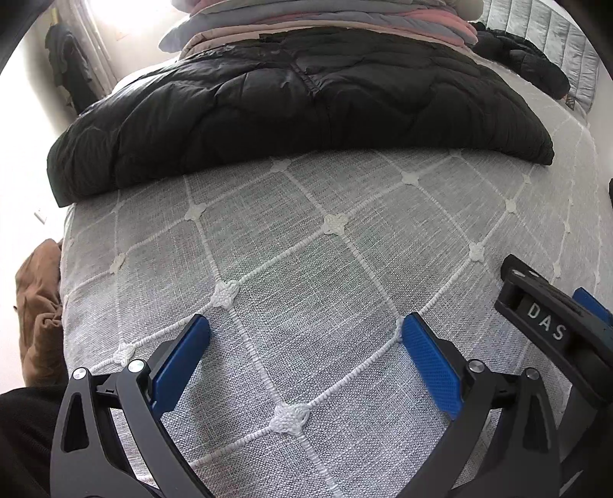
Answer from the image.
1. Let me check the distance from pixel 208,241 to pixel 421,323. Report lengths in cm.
approx. 12.6 centimetres
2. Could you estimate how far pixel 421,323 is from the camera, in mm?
approx. 90 millimetres
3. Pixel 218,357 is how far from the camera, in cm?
approx. 10.1 centimetres
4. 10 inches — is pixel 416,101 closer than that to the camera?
yes
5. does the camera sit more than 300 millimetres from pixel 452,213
no
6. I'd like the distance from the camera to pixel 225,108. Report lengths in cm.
approx. 14.4 centimetres
